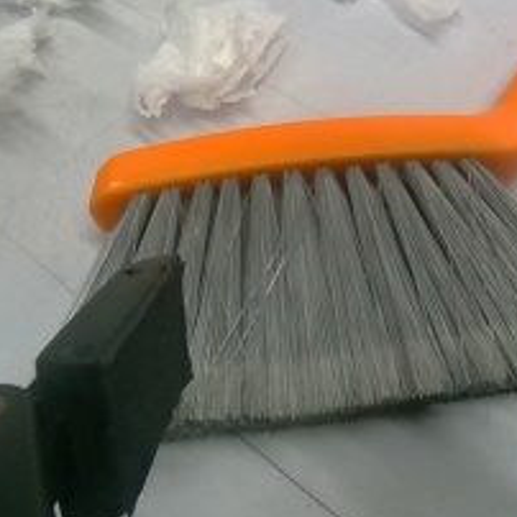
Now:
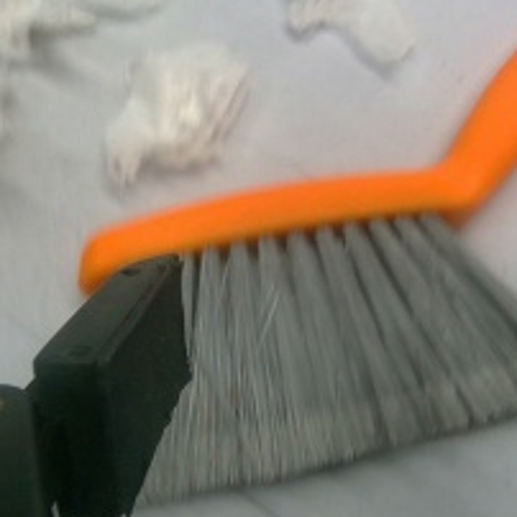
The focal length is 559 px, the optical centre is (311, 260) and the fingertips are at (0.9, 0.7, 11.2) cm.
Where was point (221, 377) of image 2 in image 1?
[231, 304]
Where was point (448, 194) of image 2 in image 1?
[495, 140]
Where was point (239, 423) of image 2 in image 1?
[246, 356]
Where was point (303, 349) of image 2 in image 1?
[323, 285]
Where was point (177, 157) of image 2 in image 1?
[206, 97]
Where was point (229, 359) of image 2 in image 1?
[241, 288]
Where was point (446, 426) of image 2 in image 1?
[481, 376]
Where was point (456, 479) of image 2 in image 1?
[489, 442]
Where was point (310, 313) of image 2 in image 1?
[335, 250]
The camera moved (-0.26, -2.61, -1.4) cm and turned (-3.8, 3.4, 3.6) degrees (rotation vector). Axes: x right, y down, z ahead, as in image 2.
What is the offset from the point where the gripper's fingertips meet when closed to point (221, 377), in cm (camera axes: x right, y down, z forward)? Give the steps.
Same point in image 1: (231, 304)
Lens distortion: small
Corrected for the turn = (231, 304) rotated by (3.8, -3.4, -3.6) degrees = (199, 273)
Disparity in y = 273 - 377 = -104 px
Pixels from centre = 273 - 260 = 13 px
Depth = (focal length * move down - pixels from centre * move ahead) / disparity = (559 * (-2.61) - 13 * (-1.4)) / (-104) = (-1458.99 - (-18.2)) / (-104) = -1440.79 / (-104) = 13.9 cm
Right of the camera = (x - centre x) * depth / focal length = (221 - 311) * 13.9 / 559 = -2.2 cm
Down from the camera = (y - centre y) * depth / focal length = (377 - 260) * 13.9 / 559 = 2.9 cm
From the fingertips = (right, down, depth) - fingertips = (-2.2, 2.9, 13.9) - (0.9, 0.7, 11.2) = (-3.1, 2.2, 2.7) cm
Between the fingers? no
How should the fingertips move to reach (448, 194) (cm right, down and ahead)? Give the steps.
Same point in image 1: (495, 140)
Lens distortion: small
Corrected for the turn = (495, 140) rotated by (3.8, -3.4, -3.6) degrees = (453, 93)
Disparity in y = 93 - 194 = -101 px
Pixels from centre = 93 - 260 = -167 px
Depth = (focal length * move down - pixels from centre * move ahead) / disparity = (559 * (-2.61) - (-167) * (-1.4)) / (-101) = (-1458.99 - 233.8) / (-101) = -1692.79 / (-101) = 16.8 cm
Right of the camera = (x - centre x) * depth / focal length = (448 - 311) * 16.8 / 559 = 4.1 cm
Down from the camera = (y - centre y) * depth / focal length = (194 - 260) * 16.8 / 559 = -2.0 cm
From the fingertips = (right, down, depth) - fingertips = (4.1, -2.0, 16.8) - (0.9, 0.7, 11.2) = (3.2, -2.7, 5.6) cm
Between the fingers? no
